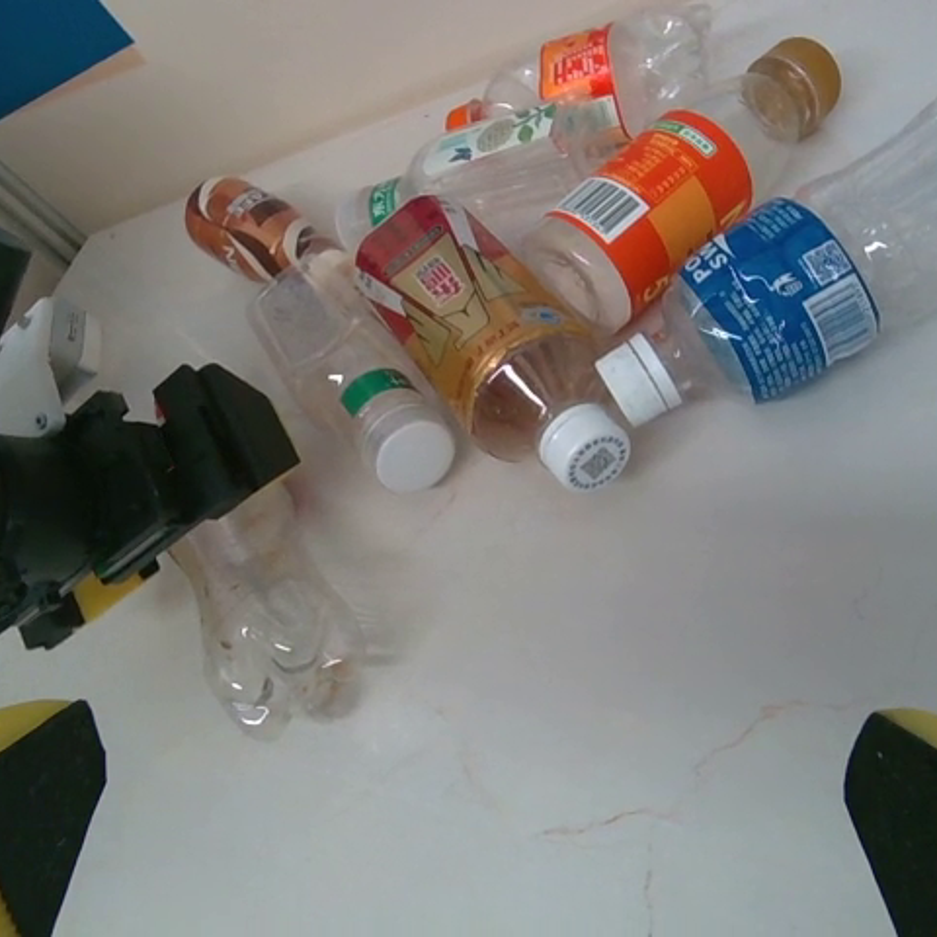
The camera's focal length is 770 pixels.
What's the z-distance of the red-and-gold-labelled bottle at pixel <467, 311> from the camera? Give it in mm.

313 mm

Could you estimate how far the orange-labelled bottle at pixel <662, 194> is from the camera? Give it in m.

0.309 m

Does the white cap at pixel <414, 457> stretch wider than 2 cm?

Yes

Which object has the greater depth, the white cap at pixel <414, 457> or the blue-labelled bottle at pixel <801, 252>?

The white cap

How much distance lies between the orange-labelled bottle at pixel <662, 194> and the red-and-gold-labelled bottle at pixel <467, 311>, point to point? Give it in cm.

9.2 cm

